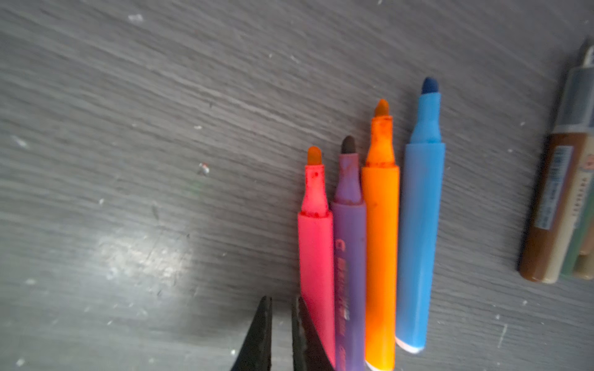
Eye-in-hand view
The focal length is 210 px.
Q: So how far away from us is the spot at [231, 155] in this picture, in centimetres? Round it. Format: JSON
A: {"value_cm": 9}
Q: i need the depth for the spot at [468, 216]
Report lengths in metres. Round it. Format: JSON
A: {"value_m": 0.11}
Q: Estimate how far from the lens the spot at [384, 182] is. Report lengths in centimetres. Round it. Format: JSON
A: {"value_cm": 9}
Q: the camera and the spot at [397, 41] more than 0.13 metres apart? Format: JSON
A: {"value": false}
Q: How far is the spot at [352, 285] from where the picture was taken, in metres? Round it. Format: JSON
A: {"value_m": 0.09}
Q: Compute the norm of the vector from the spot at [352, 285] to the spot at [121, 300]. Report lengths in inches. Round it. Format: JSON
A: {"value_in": 4}
